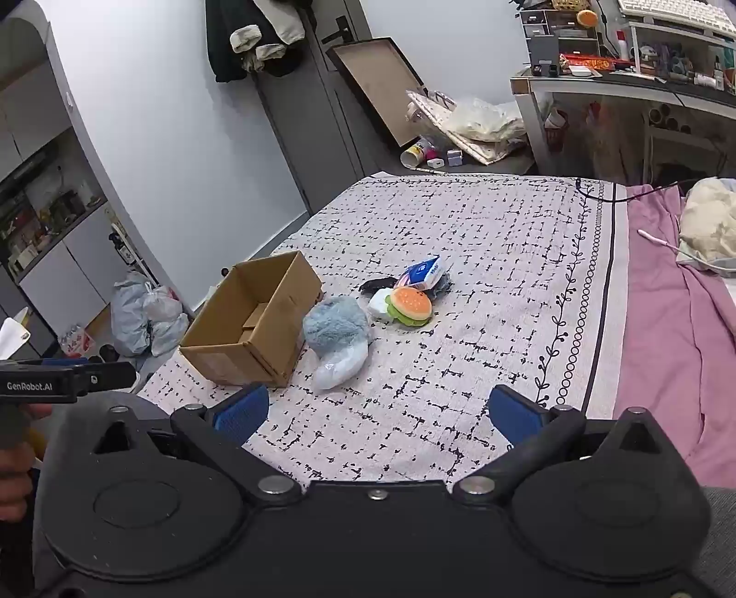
Range to the spot at (370,342)? I need it in metres. Leave out the unit.
Answer: 0.46
Work out how far the blue tissue pack seen at (425,272) is from the camera's viewpoint. I need it in metres. Leave out the unit.
Answer: 0.46
Where along the depth axis is the pink sheet seen at (666,322), counting from the camera? I need it in metres. Leave out the unit.
Answer: 0.31
Depth of the spot at (316,359) from the viewer? I need it in metres. Leave out the unit.
Answer: 0.48
Which is the more faraway one, the spot at (321,18) or the burger-shaped plush seen at (409,305)?
Answer: spot at (321,18)
How far is the pink sheet seen at (666,322) located from the blue tissue pack seen at (425,272)? I need it in metres. Leave out the unit.
Answer: 0.33
